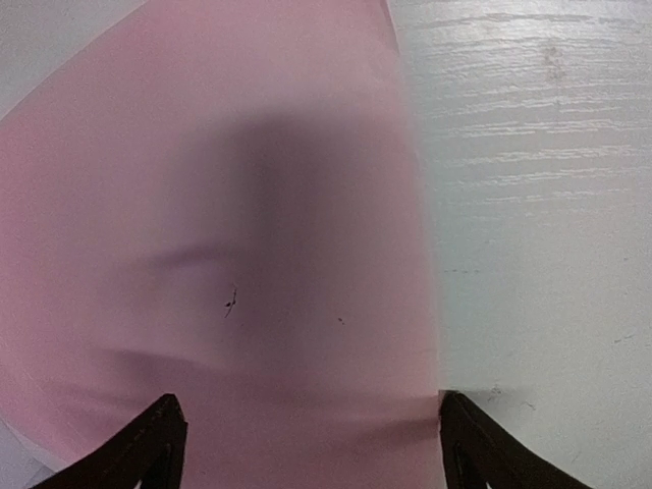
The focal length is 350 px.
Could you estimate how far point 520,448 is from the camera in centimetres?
6.0

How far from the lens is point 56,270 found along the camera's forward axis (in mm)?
115

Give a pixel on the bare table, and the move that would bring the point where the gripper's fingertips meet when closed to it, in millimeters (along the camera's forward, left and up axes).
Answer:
(530,203), offset (-27, -47, 61)

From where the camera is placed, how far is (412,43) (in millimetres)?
60

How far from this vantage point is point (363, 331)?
0.290 feet

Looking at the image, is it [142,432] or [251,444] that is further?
[251,444]

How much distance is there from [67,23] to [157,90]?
1.88 inches

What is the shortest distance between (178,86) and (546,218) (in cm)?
9.2

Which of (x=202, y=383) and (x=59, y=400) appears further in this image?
(x=59, y=400)

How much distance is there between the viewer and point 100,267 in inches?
4.16

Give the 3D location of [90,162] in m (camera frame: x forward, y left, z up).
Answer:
(0.090, 0.070, 0.024)

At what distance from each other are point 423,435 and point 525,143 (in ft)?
0.307

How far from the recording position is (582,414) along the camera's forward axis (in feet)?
0.271

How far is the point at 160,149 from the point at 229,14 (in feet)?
0.126

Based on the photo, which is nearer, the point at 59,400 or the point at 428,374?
the point at 428,374

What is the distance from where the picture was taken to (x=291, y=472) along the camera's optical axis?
0.411ft

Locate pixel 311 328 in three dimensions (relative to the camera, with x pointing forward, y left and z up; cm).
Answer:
(9.2, 0.1, -2.4)

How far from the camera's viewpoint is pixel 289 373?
0.101 m
